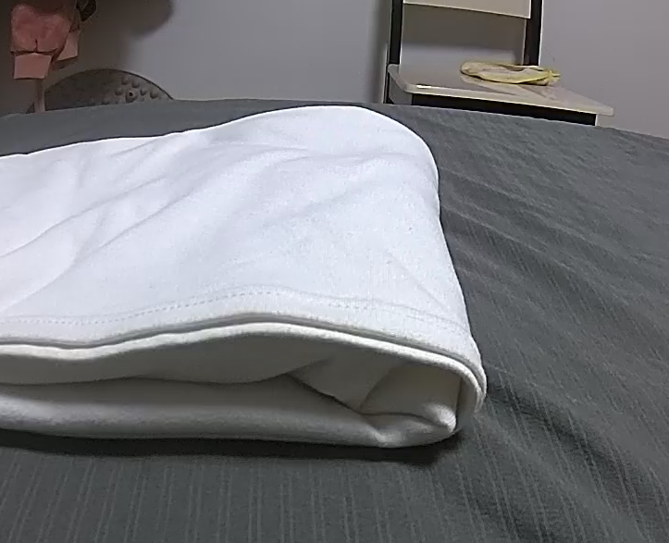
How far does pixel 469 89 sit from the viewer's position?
4.771 ft

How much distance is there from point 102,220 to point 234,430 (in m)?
0.097

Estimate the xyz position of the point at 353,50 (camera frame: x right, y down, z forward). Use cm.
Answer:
(4.4, -57.2, 169.6)

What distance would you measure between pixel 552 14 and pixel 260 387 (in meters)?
1.768

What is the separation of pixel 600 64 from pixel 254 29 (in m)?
0.907

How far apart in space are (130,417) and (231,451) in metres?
0.027

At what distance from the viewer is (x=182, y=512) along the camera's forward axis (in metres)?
0.143

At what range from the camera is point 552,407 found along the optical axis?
7.17 inches

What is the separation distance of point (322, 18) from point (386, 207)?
62.17 inches

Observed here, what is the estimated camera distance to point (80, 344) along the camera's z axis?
0.158 metres

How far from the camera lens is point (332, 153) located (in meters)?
0.248

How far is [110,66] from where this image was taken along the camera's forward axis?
1632 mm

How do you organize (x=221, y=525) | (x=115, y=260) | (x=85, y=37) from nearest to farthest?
(x=221, y=525), (x=115, y=260), (x=85, y=37)

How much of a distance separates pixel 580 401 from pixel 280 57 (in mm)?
1622

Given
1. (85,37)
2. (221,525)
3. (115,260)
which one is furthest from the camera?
(85,37)

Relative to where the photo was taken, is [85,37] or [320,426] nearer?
[320,426]

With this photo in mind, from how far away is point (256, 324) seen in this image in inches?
6.01

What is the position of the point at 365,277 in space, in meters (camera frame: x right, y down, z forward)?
(0.008, 0.001, 0.170)

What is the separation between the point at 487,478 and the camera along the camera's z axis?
15.6cm

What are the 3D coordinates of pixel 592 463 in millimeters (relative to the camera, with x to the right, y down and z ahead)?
(67, 47, 162)

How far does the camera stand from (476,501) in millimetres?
148

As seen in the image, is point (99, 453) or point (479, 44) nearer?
point (99, 453)
